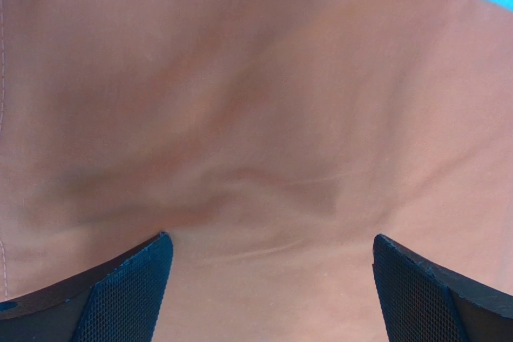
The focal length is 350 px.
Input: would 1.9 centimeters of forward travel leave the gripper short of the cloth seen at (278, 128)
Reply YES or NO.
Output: YES
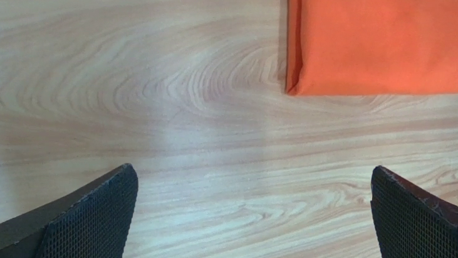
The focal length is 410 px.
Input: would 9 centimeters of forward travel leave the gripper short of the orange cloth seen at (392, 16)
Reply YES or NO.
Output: YES
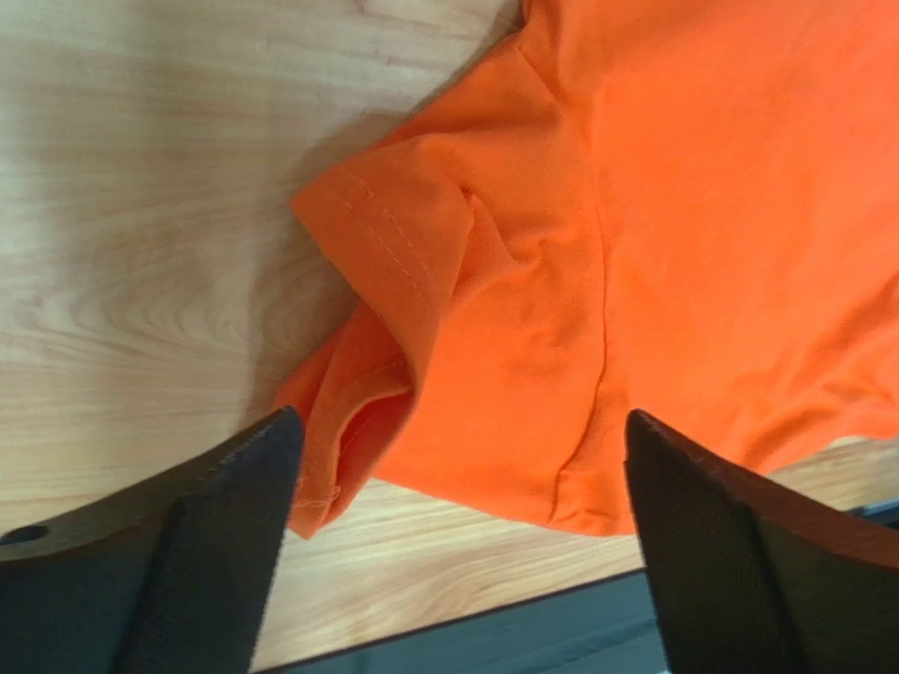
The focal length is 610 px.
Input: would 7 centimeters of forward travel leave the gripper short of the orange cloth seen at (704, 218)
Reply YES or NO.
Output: YES
